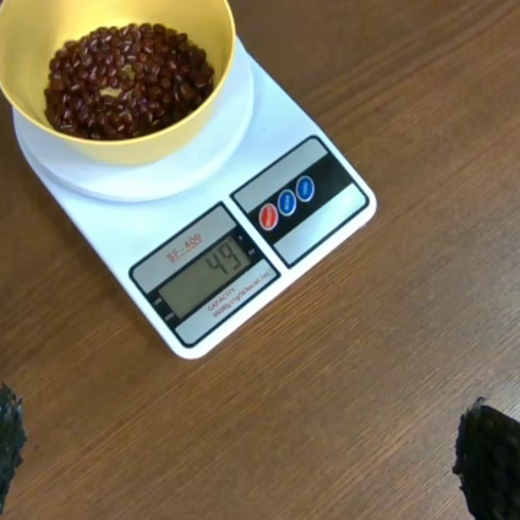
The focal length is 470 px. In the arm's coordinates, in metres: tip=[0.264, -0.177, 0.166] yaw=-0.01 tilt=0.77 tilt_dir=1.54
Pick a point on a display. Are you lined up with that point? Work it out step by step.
Display: pixel (223, 262)
Spot straight below the gripper: (237, 417)
Error right in the picture: about -0.011 m
Error up in the picture: about 0.086 m
Picture right, in the arm's axes = (cos(yaw), sin(yaw)) = (cos(-0.01), sin(-0.01)) = (1.000, -0.010)
Picture up, in the arm's axes = (-sin(yaw), cos(yaw)) = (0.010, 1.000)
Move = error right * picture right + error up * picture up = -0.011 * (1.000, -0.010) + 0.086 * (0.010, 1.000) = (-0.010, 0.086) m
Goal = tip + move = (0.264, -0.177) + (-0.010, 0.086) = (0.254, -0.091) m
Distance to move = sqrt((-0.010)^2 + 0.086^2) = 0.087 m
Lined up (within 0.02 m)? 0.087 >= 0.02, so no
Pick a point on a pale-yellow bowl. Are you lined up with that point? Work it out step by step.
Pale-yellow bowl: pixel (36, 23)
Spot straight below the gripper: (237, 417)
Error right in the picture: about -0.113 m
Error up in the picture: about 0.200 m
Picture right, in the arm's axes = (cos(yaw), sin(yaw)) = (cos(-0.01), sin(-0.01)) = (1.000, -0.010)
Picture up, in the arm's axes = (-sin(yaw), cos(yaw)) = (0.010, 1.000)
Move = error right * picture right + error up * picture up = -0.113 * (1.000, -0.010) + 0.200 * (0.010, 1.000) = (-0.111, 0.201) m
Goal = tip + move = (0.264, -0.177) + (-0.111, 0.201) = (0.153, 0.024) m
Distance to move = sqrt((-0.111)^2 + 0.201^2) = 0.230 m
Lined up (within 0.02 m)? 0.230 >= 0.02, so no
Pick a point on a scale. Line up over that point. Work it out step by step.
Scale: pixel (210, 223)
Spot straight below the gripper: (237, 417)
Error right in the picture: about -0.018 m
Error up in the picture: about 0.108 m
Picture right, in the arm's axes = (cos(yaw), sin(yaw)) = (cos(-0.01), sin(-0.01)) = (1.000, -0.010)
Picture up, in the arm's axes = (-sin(yaw), cos(yaw)) = (0.010, 1.000)
Move = error right * picture right + error up * picture up = -0.018 * (1.000, -0.010) + 0.108 * (0.010, 1.000) = (-0.017, 0.108) m
Goal = tip + move = (0.264, -0.177) + (-0.017, 0.108) = (0.247, -0.069) m
Distance to move = sqrt((-0.017)^2 + 0.108^2) = 0.109 m
Lined up before moving (within 0.02 m)? 0.109 >= 0.02, so no
